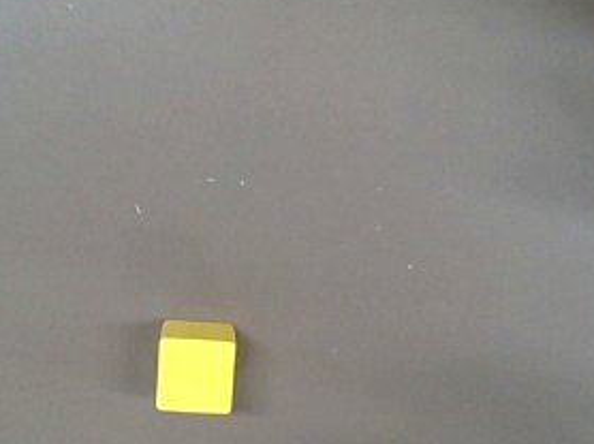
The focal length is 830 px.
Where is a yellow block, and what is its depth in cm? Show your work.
Position in the image: (197, 353)
Edges: (194, 413), (198, 323)
Span in pixels = √((198 - 194)² + (413 - 323)²) = 90 px
Physical span ≈ 5.9 cm
Depth = focal length × physical span / span in pixels = 830 × 5.9 / 90 = 54.4 cm
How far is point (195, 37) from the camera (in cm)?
54.9
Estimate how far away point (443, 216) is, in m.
0.568
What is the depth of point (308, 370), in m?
0.586
